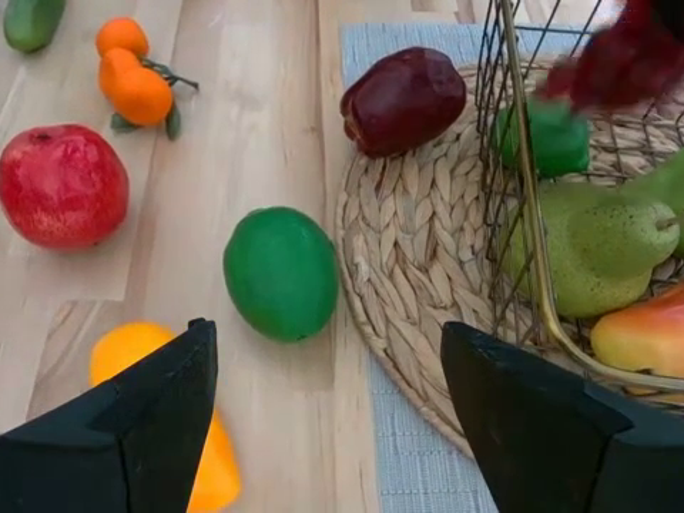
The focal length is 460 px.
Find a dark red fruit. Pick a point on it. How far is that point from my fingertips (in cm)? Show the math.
Where the fingertips would meet: pixel (338, 338), depth ≈ 10.9 cm
Dark red fruit: pixel (403, 97), depth ≈ 31.1 cm
Ahead = object depth - fingertip depth = 31.1 - 10.9 = 20.2 cm
Right of the fingertips ≈ 6.4 cm
Down from the fingertips ≈ -12.8 cm
Straight-line distance = √(ahead² + right² + down²) = √(20.2² + 6.4² + (-12.8)²) = 24.8 cm
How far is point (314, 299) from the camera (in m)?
0.257
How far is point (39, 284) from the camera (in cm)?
31.6
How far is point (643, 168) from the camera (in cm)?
34.4
